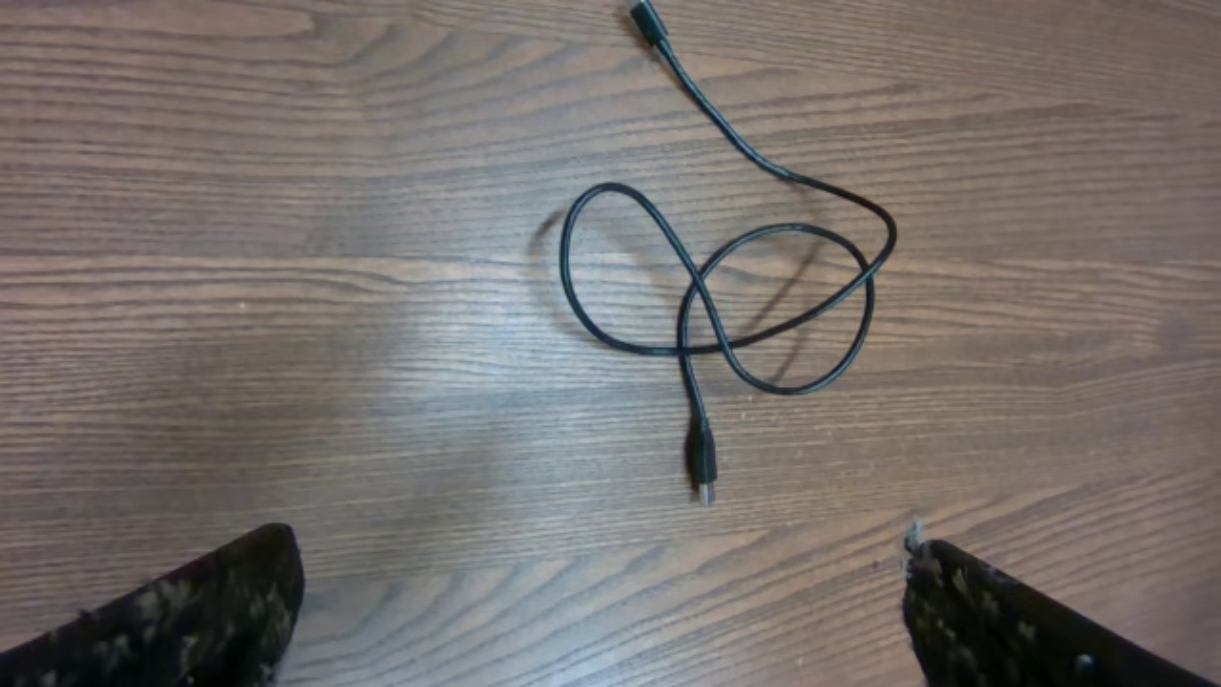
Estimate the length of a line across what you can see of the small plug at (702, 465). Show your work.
Physical span ~ 5.0 cm
Opposite edges: (699, 418), (706, 504)
Apparent span = sqrt((706 - 699)**2 + (504 - 418)**2) = 86 px
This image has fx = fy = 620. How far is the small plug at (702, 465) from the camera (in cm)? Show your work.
Depth = focal length * physical span / apparent span = 620 * 5.0 / 86 = 36.0 cm
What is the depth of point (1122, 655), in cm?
6.2
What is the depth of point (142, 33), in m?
0.284
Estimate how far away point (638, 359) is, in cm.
35.0
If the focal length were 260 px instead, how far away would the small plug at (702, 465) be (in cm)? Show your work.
Depth = focal length * physical span / apparent span = 260 * 5.0 / 86 = 15.1 cm
